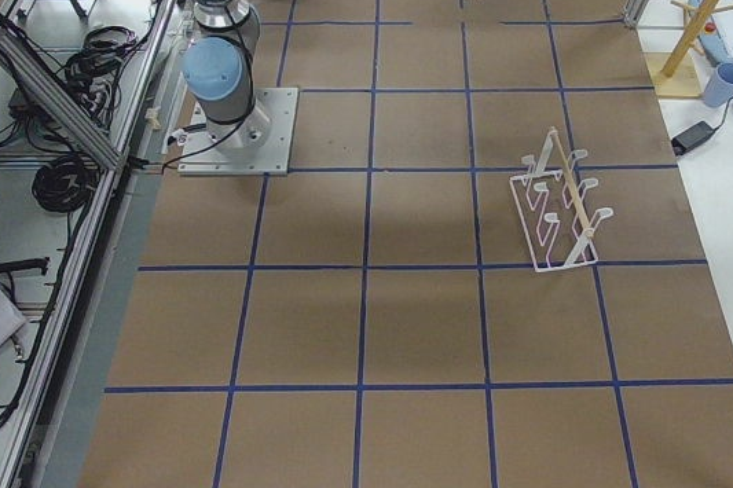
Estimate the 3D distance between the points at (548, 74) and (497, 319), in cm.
66.8
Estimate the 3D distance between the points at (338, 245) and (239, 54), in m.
0.45
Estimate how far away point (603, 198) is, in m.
1.14
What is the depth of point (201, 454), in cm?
89.2
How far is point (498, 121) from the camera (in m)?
1.25
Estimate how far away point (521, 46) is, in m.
1.37
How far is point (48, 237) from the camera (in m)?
1.83
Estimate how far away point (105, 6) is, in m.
2.43
